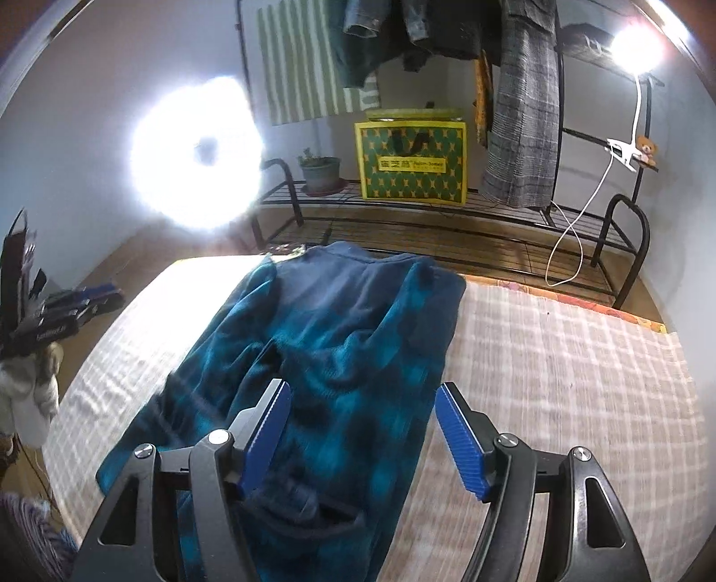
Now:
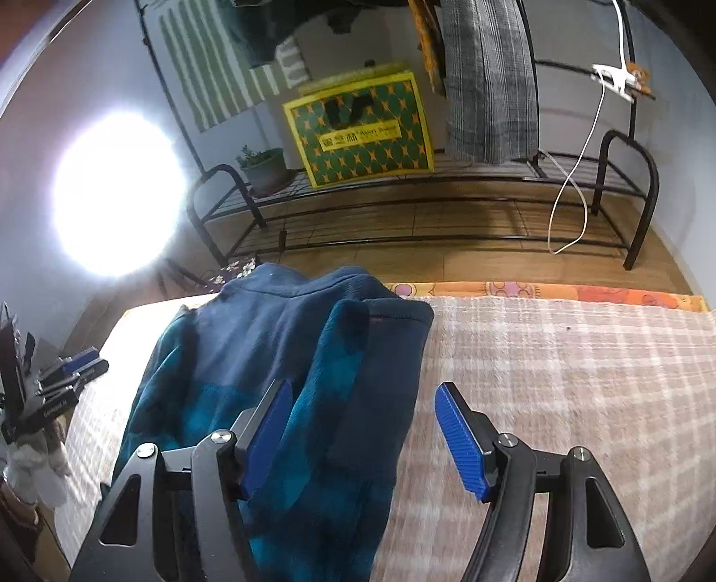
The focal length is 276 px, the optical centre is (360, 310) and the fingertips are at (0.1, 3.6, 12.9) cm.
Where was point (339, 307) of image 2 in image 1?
[415, 267]
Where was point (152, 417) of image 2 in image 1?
[238, 328]
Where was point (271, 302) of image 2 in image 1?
[354, 264]
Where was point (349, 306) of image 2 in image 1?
[422, 267]
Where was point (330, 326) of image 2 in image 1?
[410, 278]
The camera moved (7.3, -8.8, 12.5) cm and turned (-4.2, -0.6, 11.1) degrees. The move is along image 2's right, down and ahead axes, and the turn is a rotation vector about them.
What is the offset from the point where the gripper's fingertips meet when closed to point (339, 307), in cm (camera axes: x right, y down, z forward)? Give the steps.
Same point in image 1: (415, 267)
Lens distortion: small
With the camera's turn undone = (415, 267) rotated by (4.2, 0.6, -11.1) degrees = (407, 236)
Disparity in y = 236 - 307 = -71 px
Pixels from centre = 236 - 310 = -74 px
Depth = (focal length * move down - pixels from centre * move ahead) / disparity = (276 * (-8.8) - (-74) * 12.5) / (-71) = (-2428.8 - (-925)) / (-71) = -1503.8 / (-71) = 21.2 cm
Right of the camera = (x - centre x) * depth / focal length = (339 - 360) * 21.2 / 276 = -1.6 cm
Down from the camera = (y - centre y) * depth / focal length = (307 - 310) * 21.2 / 276 = -0.2 cm
Offset = (right, down, depth) - fingertips = (-1.6, -0.2, 21.2) - (0.1, 3.6, 12.9) = (-1.7, -3.8, 8.3) cm
Is that point where the fingertips would close? no
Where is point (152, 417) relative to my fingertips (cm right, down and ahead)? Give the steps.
Same point in image 1: (238, 328)
Lens distortion: too large to triangulate
Depth: about 20.5 cm
Right of the camera: about -21.3 cm
Down from the camera: about 10.9 cm
Offset = (right, down, depth) - fingertips = (-21.3, 10.9, 20.5) - (0.1, 3.6, 12.9) = (-21.4, 7.3, 7.6) cm
Is that point where the fingertips would close? no
